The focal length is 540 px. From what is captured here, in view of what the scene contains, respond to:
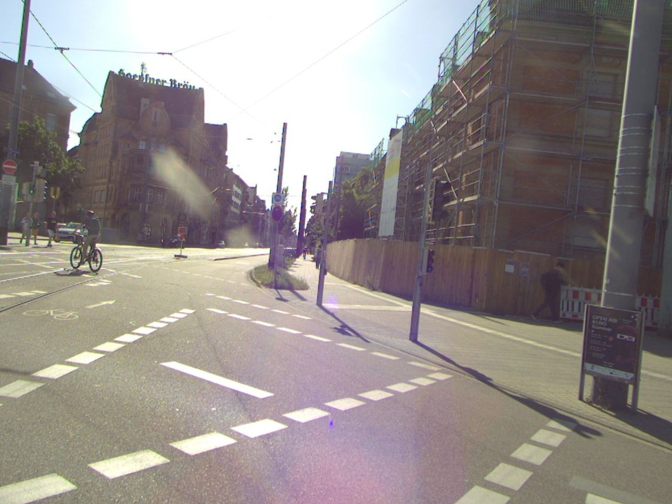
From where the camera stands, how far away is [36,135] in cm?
5477

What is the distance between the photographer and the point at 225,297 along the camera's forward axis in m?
14.4

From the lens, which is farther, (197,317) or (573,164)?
(573,164)

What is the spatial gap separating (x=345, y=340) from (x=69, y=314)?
4761 mm

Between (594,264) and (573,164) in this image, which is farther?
(573,164)

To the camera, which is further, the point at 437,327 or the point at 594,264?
the point at 594,264

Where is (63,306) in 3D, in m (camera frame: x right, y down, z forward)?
(-4.72, 0.90, 9.04)

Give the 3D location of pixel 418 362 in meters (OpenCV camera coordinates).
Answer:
(1.33, 1.73, 8.88)

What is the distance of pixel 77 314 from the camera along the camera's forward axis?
8.40 m

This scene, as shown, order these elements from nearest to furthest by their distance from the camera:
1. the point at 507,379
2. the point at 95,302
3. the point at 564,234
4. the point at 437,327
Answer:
the point at 507,379
the point at 95,302
the point at 437,327
the point at 564,234

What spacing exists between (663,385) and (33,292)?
1129 centimetres

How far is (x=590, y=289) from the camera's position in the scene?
698 inches

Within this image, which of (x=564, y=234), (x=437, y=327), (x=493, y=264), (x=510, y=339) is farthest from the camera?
(x=564, y=234)

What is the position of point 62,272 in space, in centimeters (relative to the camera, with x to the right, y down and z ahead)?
(-787, 57, 1498)

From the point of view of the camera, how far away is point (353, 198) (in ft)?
216

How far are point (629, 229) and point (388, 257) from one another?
570 inches

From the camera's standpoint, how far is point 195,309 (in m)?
11.3

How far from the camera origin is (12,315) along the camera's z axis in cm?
758

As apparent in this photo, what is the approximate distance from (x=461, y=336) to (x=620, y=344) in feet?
16.1

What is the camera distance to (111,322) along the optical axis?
8233mm

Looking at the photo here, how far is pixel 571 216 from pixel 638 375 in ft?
53.0

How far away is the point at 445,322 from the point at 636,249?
707cm

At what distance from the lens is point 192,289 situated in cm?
1535
